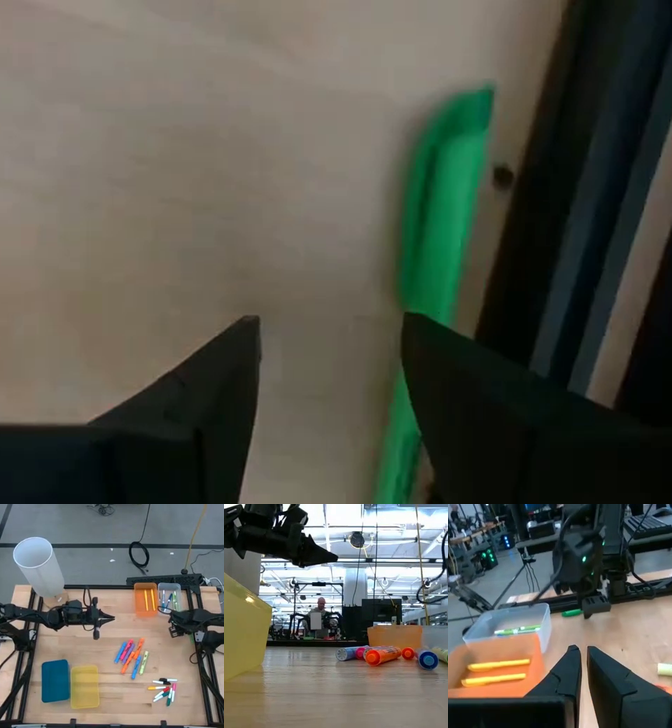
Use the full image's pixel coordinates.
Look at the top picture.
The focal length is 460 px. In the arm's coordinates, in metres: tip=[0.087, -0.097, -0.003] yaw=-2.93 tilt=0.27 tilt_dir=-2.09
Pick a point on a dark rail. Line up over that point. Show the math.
Dark rail: pixel (617, 210)
Spot straight below the gripper: (321, 324)
Gap right in the picture ≈ 0.066 m
Gap up in the picture ≈ 0.029 m
Picture right, in the arm's axes = (cos(yaw), sin(yaw)) = (cos(-2.93), sin(-2.93)) = (-0.978, -0.210)
Picture up, in the arm's axes = (-sin(yaw), cos(yaw)) = (0.210, -0.978)
Move = gap right * picture right + gap up * picture up = 0.066 * (-0.978, -0.210) + 0.029 * (0.210, -0.978) = (-0.058, -0.042) m
New position = tip + move = (0.087, -0.097) + (-0.058, -0.042) = (0.029, -0.139) m
Length of the move = sqrt((-0.058)^2 + (-0.042)^2) = 0.072 m
Lined up before moving (within 0.02 m)? 0.072 >= 0.02, so no
